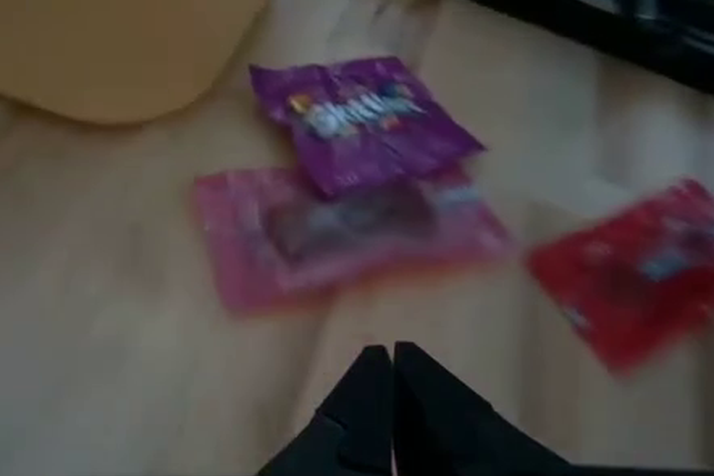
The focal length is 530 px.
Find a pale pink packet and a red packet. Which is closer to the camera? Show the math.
Pale pink packet: pixel (296, 242), depth ≈ 18.2 cm
Red packet: pixel (640, 275), depth ≈ 20.8 cm
Depths: 18.2 < 20.8
Closer: pale pink packet
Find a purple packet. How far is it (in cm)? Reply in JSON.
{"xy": [378, 137], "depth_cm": 21.0}
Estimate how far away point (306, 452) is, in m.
0.06
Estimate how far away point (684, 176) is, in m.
0.25
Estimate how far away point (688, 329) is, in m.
0.20
